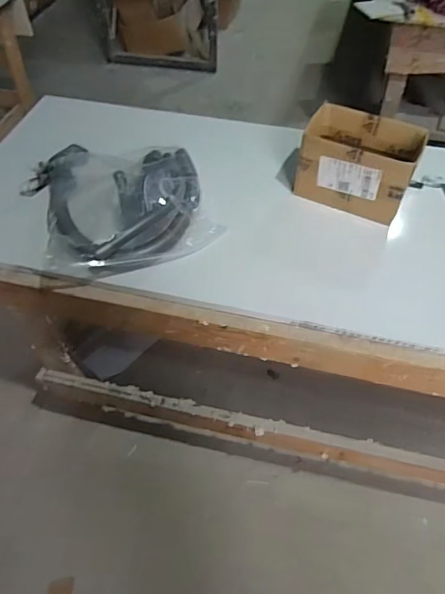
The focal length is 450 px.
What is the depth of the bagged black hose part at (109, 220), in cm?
98.5
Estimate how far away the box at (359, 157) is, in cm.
99.9
